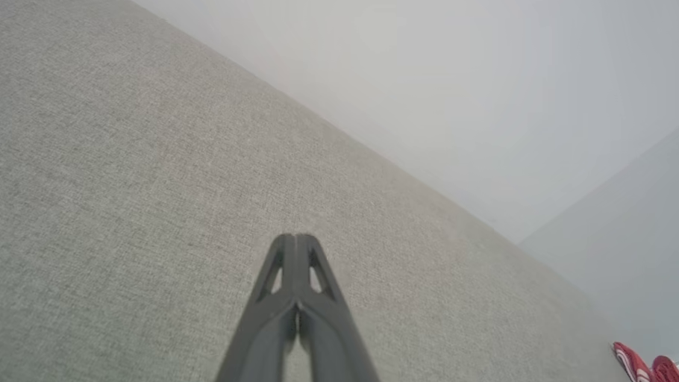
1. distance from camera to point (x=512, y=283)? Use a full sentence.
The estimated depth of point (x=512, y=283) from the camera is 0.424 meters.
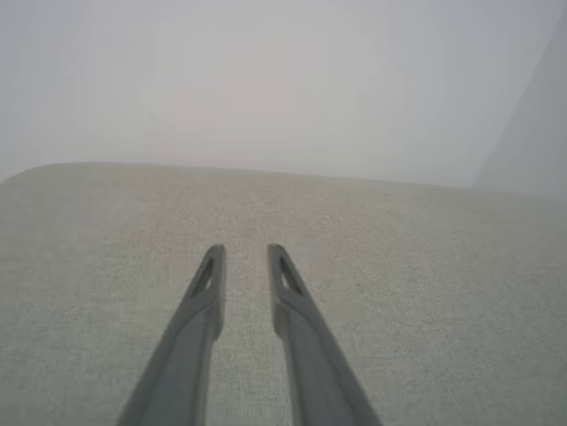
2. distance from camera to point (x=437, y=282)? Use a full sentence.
The estimated depth of point (x=437, y=282) from the camera is 0.300 meters.
